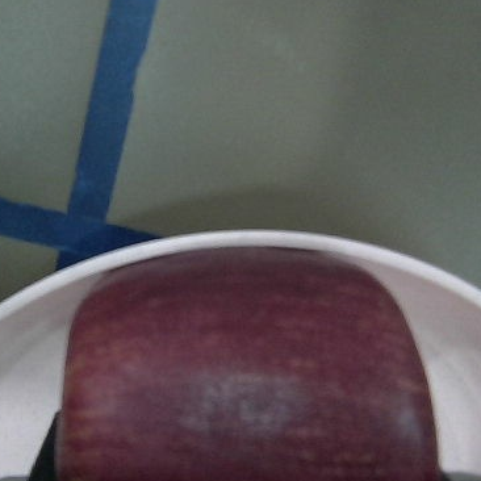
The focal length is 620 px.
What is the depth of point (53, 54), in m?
0.139
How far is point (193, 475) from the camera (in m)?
0.104
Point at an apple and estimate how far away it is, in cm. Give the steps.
Pixel: (246, 451)
Endpoints: (59, 426), (434, 426)
Apparent size = 434 − 59 = 375 px
True size ≈ 6.7 cm
Distance = focal length × true size / apparent size = 620 × 6.7 / 375 = 11.1 cm
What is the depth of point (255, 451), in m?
0.103
